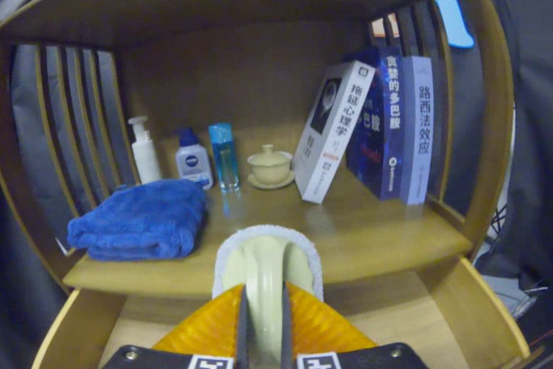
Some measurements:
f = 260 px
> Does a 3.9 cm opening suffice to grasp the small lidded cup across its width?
No
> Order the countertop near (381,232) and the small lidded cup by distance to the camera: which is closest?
countertop
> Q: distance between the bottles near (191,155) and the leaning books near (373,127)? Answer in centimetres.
31.9
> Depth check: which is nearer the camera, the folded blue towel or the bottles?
folded blue towel
